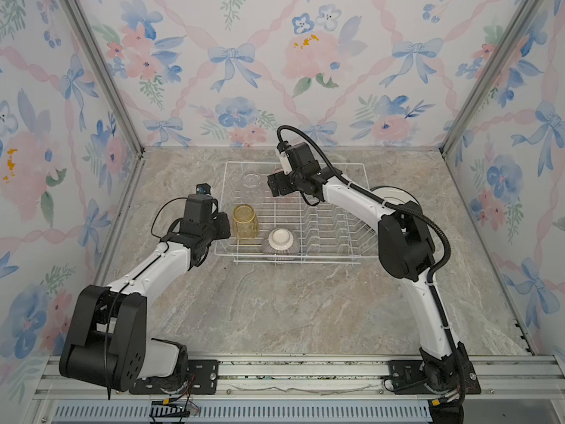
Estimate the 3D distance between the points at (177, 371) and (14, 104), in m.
0.645
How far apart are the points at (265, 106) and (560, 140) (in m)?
0.815
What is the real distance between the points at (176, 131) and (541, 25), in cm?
113.8
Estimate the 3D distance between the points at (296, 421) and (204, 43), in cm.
99.7
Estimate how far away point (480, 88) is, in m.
1.026
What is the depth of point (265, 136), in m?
1.227
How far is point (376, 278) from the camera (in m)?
0.913
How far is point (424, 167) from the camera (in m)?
1.178
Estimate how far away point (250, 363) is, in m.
0.785
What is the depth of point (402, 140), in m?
1.249
